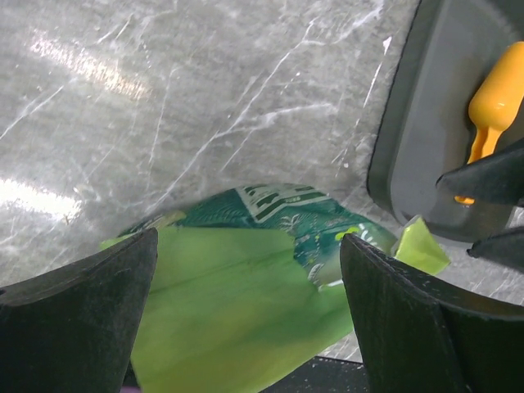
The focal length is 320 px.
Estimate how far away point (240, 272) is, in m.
0.217
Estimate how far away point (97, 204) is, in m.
0.303
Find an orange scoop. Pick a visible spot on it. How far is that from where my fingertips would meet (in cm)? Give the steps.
Where the fingertips would meet: pixel (248, 236), depth ≈ 14.9 cm
Orange scoop: pixel (495, 104), depth ≈ 43.3 cm
Ahead = object depth − fingertip depth = 43.3 − 14.9 = 28.4 cm
Right of the fingertips ≈ 32.7 cm
Down from the fingertips ≈ -14.6 cm
Total distance = √(ahead² + right² + down²) = √(28.4² + 32.7² + (-14.6)²) = 45.7 cm
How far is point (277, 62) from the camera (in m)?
0.350
